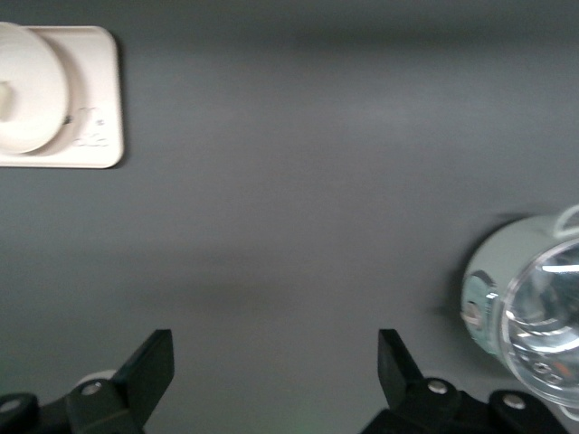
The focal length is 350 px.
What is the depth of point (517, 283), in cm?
45.4
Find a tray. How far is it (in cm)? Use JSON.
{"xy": [100, 54], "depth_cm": 56.1}
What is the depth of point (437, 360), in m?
0.62
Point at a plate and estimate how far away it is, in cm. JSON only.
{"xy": [32, 89], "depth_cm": 57.6}
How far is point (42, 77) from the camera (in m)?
0.57
